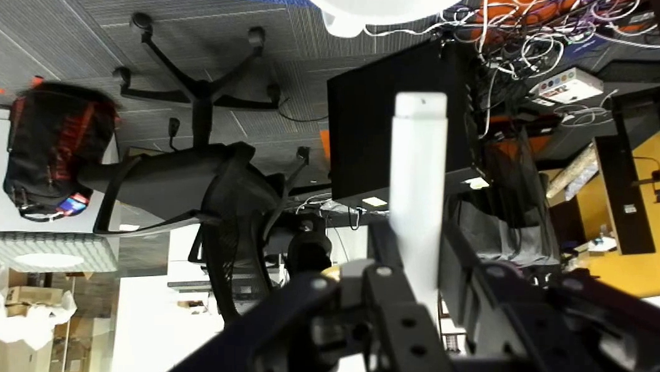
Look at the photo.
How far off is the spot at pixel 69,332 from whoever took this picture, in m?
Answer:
4.76
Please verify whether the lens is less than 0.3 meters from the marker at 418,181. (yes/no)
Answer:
Yes.
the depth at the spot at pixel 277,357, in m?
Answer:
0.10
